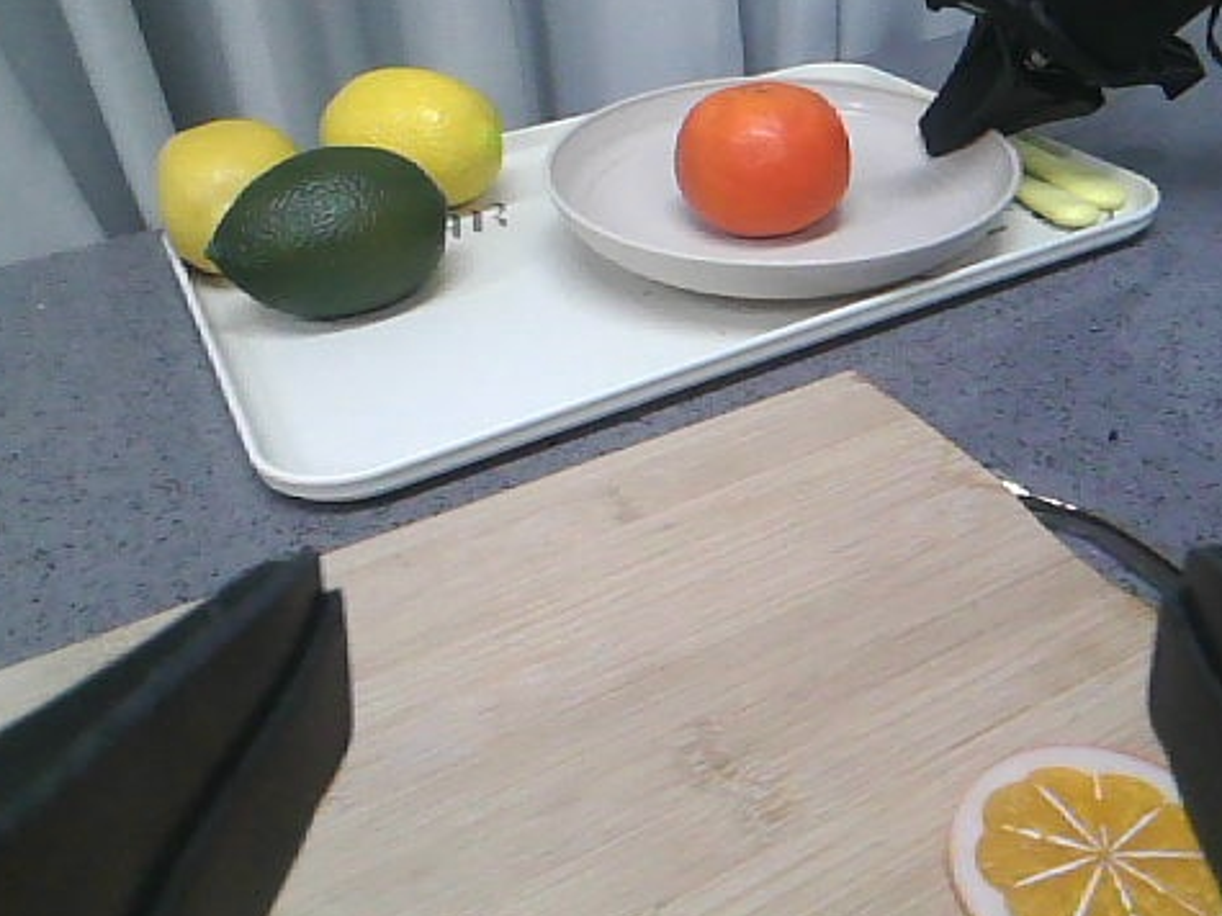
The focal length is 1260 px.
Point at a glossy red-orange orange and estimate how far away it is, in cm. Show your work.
Location: (765, 140)
Endpoints: (675, 158), (850, 158)
Size in pixels = 850 - 675 = 175 px
Actual size ≈ 6.9 cm
Distance from the camera = focal length * actual size / size in pixels = 1260 * 6.9 / 175 = 49.7 cm
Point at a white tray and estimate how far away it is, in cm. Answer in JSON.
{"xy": [531, 338], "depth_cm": 47.4}
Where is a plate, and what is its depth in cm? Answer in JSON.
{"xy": [914, 209], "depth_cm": 55.3}
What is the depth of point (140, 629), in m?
0.33
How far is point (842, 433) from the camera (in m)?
0.39
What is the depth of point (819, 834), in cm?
26.0
